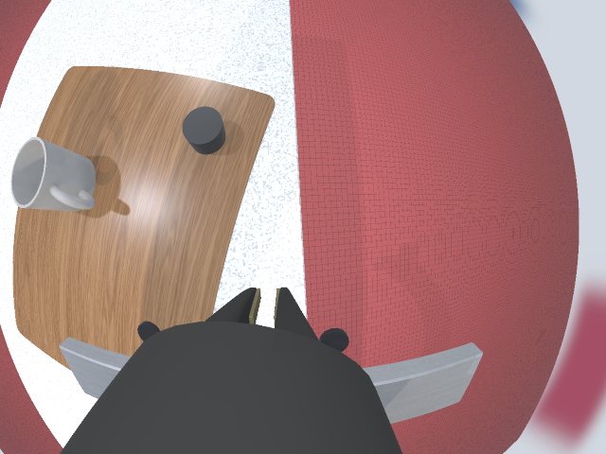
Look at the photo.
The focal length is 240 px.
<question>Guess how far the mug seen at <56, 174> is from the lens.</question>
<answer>Approx. 5 in.</answer>
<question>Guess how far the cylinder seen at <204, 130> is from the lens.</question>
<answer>Approx. 8 in.</answer>
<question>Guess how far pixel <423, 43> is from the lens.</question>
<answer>Approx. 42 in.</answer>
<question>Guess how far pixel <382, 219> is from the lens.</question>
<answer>Approx. 39 in.</answer>
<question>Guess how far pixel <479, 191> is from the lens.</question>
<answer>Approx. 45 in.</answer>
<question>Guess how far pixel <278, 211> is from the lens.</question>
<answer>Approx. 10 in.</answer>
